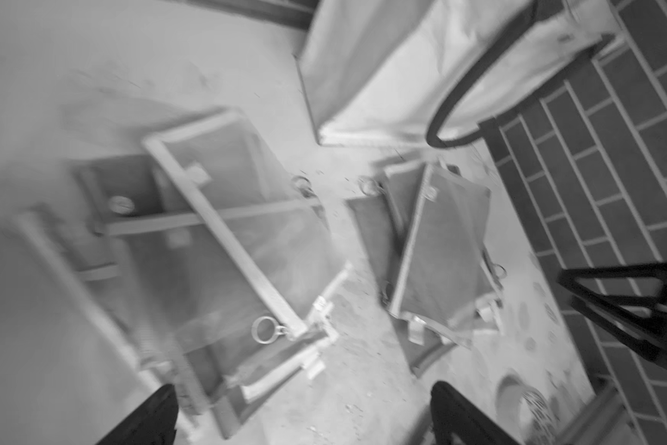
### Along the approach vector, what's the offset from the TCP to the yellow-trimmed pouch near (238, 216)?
201 mm from the fingertips.

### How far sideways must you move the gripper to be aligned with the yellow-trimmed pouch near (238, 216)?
That's 72 mm to the left.

